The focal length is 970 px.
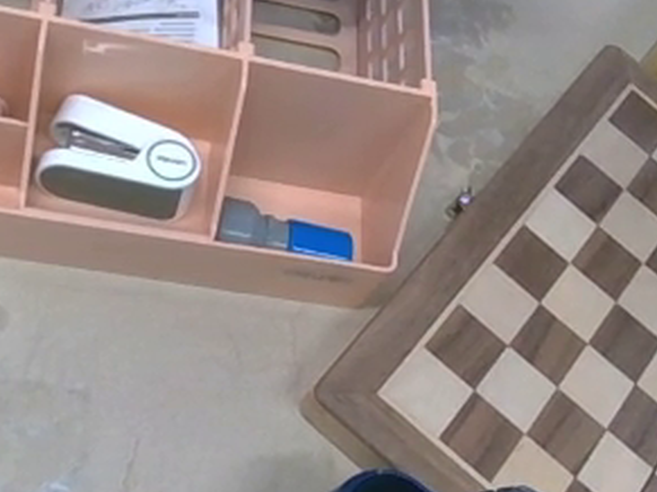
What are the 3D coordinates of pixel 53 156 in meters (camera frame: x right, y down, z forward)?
(-0.112, -0.036, 0.393)

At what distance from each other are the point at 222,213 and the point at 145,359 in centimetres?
7.2

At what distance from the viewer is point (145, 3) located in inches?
18.56

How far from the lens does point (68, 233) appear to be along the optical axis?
400mm

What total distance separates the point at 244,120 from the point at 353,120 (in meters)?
0.047

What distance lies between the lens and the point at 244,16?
0.411 m

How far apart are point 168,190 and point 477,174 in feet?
0.625

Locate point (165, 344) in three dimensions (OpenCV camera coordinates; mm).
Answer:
(-73, 44, 426)

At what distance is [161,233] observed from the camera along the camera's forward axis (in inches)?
15.91

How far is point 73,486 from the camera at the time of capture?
0.385 metres

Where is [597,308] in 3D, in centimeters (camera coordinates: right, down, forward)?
(12.9, 3.1, 47.8)

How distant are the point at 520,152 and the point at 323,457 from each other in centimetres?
19.2

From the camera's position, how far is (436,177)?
0.517 metres

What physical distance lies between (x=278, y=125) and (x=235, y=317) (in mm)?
88

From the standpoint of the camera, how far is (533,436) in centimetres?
43.5

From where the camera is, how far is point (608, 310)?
481mm

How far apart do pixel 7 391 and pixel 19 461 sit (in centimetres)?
3.0

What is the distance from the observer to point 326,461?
425mm
